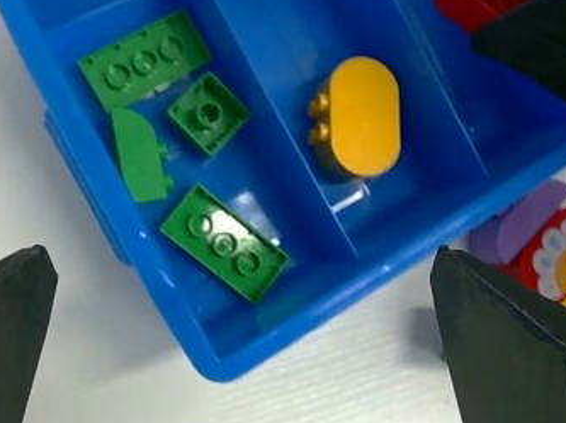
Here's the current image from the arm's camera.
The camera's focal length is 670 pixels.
Relative to the gripper, is the blue tray at (213,350) positioned on the left or the right in this image?
[a] right
[b] left

b

gripper left or right of the green bricks?
[a] right
[b] left

a

On screen, must the blue tray at (213,350) move down or up to reach the green bricks?
[a] up
[b] down

a

